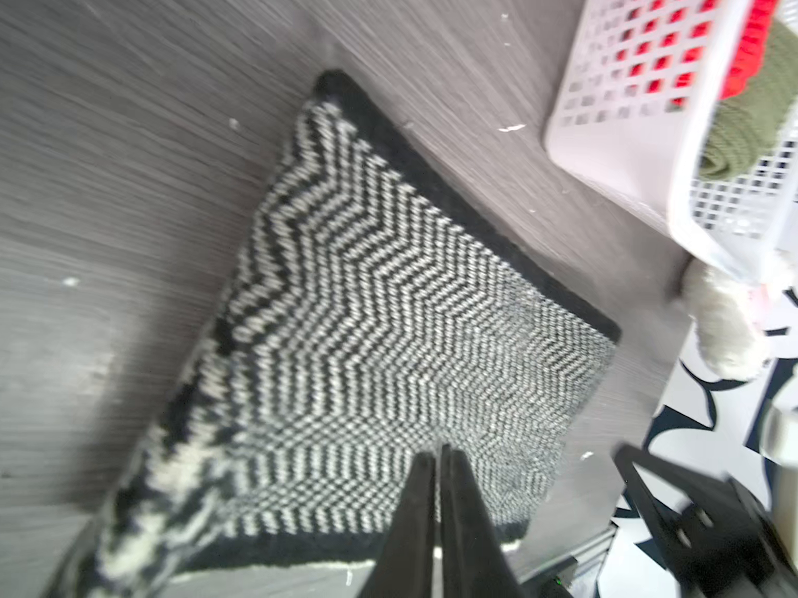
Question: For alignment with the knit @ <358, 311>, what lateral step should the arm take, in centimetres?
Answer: Left: 3.7 centimetres.

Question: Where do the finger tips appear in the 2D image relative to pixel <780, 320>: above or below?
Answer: Below.

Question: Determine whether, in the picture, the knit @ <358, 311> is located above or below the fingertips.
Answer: Above.

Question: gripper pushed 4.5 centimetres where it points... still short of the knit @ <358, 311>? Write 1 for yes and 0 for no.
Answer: 1

